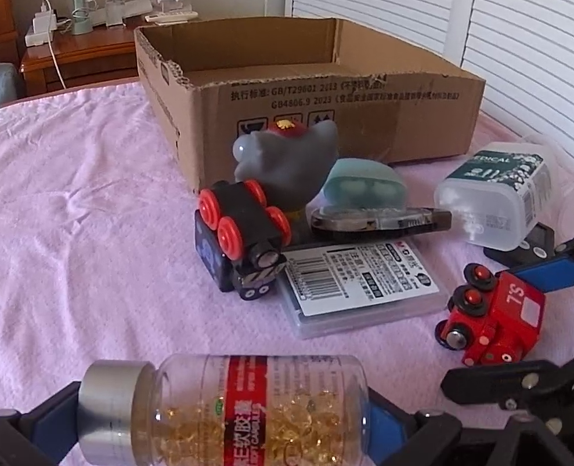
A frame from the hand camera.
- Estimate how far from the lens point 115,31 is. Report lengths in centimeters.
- 93.4 cm.
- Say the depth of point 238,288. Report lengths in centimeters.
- 19.4 cm.
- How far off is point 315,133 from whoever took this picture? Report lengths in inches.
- 8.4 in.
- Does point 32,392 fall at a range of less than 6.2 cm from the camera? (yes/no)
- No.
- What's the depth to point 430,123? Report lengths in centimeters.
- 31.8 cm.
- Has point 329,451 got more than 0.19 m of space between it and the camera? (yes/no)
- No.
